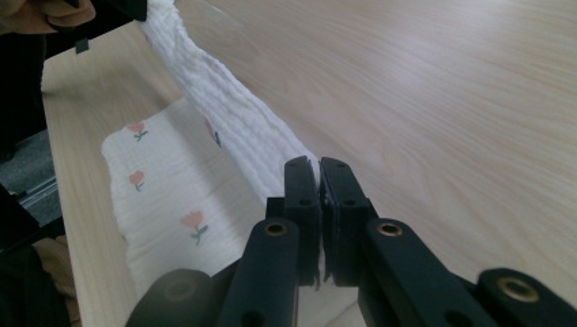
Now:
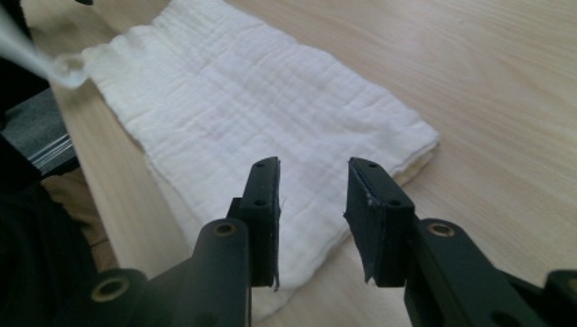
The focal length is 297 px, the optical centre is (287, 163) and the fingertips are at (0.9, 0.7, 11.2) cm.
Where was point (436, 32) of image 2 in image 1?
[397, 146]
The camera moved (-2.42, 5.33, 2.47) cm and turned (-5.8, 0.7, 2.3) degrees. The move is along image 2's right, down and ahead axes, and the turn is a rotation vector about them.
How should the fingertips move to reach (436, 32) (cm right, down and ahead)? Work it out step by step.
In image 1: (397, 146)
Lens distortion: small
Corrected for the turn = (397, 146) rotated by (5.8, -0.7, -2.3) degrees = (393, 111)
Parallax in y = 111 − 32 = 79 px
Pixels from centre = 111 − 163 = -52 px
Depth = (focal length × move down − pixels from centre × move ahead) / parallax = (297 × 5.33 − (-52) × 2.47) / 79 = (1583.01 − (-128.44)) / 79 = 1711.45 / 79 = 21.7 cm
Right of the camera = (x − centre x) × depth / focal length = (436 − 287) × 21.7 / 297 = 10.9 cm
Down from the camera = (y − centre y) × depth / focal length = (32 − 163) × 21.7 / 297 = -9.6 cm
From the fingertips = (right, down, depth) − fingertips = (10.9, -9.6, 21.7) − (0.9, 0.7, 11.2) = (10.0, -10.3, 10.5) cm
Would the fingertips close on that exact spot? no
